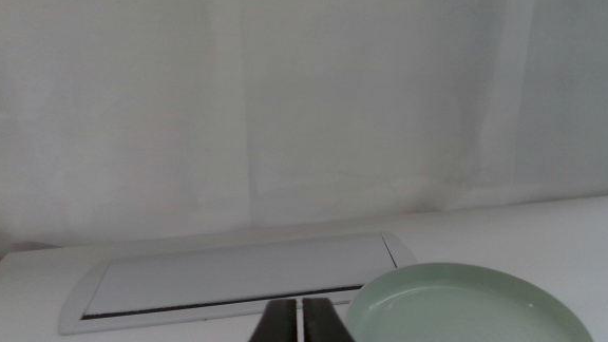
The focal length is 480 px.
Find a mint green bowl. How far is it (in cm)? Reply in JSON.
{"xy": [464, 305], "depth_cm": 43.6}
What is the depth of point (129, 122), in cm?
52.6
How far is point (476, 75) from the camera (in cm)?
55.1
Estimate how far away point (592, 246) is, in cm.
51.7
